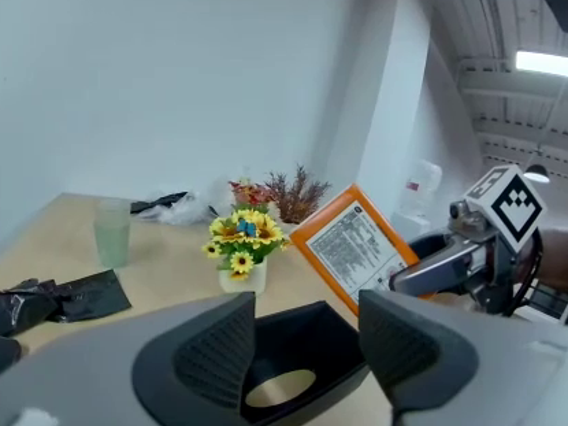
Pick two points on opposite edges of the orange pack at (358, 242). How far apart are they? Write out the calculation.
Real size ≈ 8.4 cm
Opposite edges: (322, 275), (385, 220)
Size in pixels = sqrt((385 - 322)^2 + (275 - 220)^2) = 84 px
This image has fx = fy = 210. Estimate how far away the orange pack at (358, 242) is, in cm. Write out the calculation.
Distance = focal length * real size / size in pixels = 210 * 8.4 / 84 = 21.0 cm
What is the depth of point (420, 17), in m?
1.195
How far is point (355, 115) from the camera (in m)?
1.233
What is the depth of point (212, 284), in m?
0.422
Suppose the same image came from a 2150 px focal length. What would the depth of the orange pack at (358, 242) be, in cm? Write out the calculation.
Distance = focal length * real size / size in pixels = 2150 * 8.4 / 84 = 215.0 cm
